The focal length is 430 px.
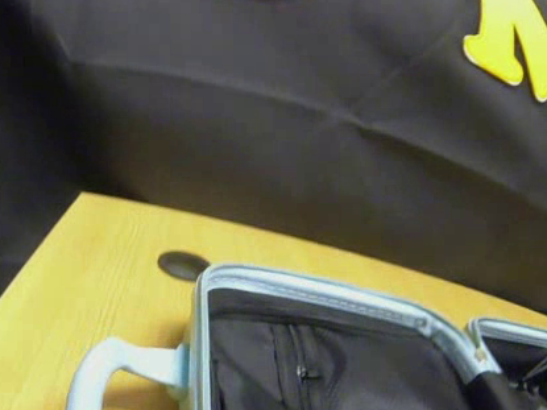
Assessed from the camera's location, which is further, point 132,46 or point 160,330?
point 132,46

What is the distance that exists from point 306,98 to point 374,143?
0.100m

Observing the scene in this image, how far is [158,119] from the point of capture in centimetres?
45.6

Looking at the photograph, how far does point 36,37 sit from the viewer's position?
0.401m

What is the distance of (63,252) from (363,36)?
1.414 ft

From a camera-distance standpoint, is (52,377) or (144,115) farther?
(144,115)

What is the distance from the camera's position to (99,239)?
36.6 centimetres

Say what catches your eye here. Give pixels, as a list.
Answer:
- wooden table (1, 405)

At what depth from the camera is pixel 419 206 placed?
0.543 metres

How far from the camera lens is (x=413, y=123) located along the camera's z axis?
50.4cm

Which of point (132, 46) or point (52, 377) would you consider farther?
point (132, 46)

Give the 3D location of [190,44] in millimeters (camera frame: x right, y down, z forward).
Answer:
(-72, -205, 438)

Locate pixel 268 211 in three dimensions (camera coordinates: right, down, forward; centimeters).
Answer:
(-0.6, 0.9, 51.7)

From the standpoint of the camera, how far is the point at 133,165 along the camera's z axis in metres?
0.472

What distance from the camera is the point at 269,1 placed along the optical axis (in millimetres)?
441

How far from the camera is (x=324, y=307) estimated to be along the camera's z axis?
0.918 ft

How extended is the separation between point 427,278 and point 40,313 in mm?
504

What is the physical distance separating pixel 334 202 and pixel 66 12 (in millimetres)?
397
